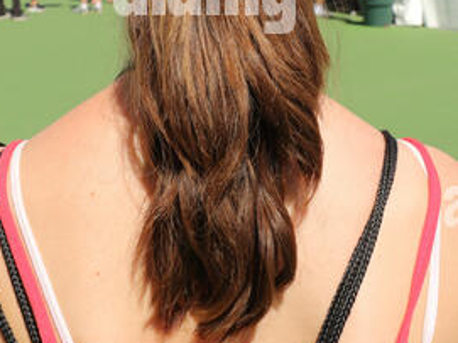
**Question:** What's the distance to the black braided strap at pixel (355, 267) from the camera position? Measure in meters.
**Answer:** Around 0.915 metres

**Question:** Give me the depth of the pink tank top at pixel (53, 311). Measure in meters.
**Answer:** Around 0.912 metres

**Question:** Camera distance of the spot at (132, 154)? Measure in meters.
**Answer:** Around 0.947 metres

**Question:** What is the distance between the camera and the spot at (308, 208)? Measure in meters.
**Answer:** Around 0.936 metres

**Question:** For this image, determine the depth of the spot at (141, 178). Measure in meters.
**Answer:** Around 0.939 metres

